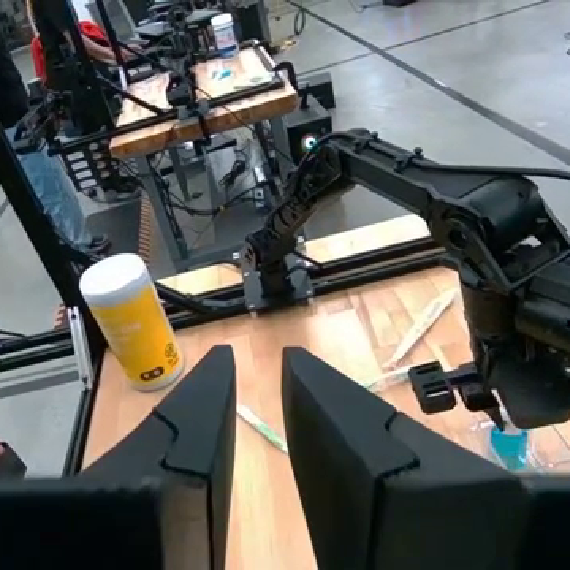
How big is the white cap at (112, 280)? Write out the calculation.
Actual span ≈ 9.9 cm
Opposite edges: (85, 295), (144, 265)
Apparent span = sqrt((144 - 85)^2 + (295 - 265)^2) = 66 px
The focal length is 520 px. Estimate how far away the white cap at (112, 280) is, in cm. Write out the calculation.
Depth = focal length * actual span / apparent span = 520 * 9.9 / 66 = 78.0 cm
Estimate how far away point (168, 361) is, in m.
0.85
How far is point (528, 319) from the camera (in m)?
0.40
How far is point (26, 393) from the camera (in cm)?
227.3
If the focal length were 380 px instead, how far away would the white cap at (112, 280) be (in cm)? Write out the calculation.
Depth = focal length * actual span / apparent span = 380 * 9.9 / 66 = 57.0 cm
